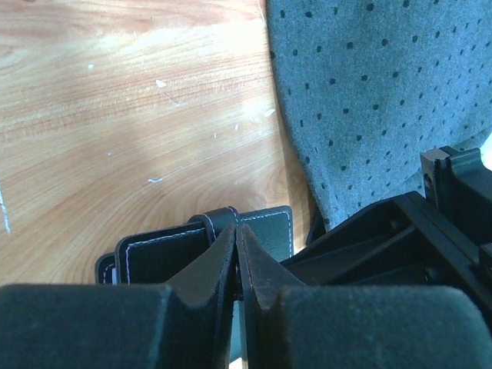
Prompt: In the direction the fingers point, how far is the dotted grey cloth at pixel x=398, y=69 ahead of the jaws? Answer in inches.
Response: about 4.6 in

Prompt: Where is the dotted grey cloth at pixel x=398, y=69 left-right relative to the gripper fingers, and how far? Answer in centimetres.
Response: right by 10.5 cm

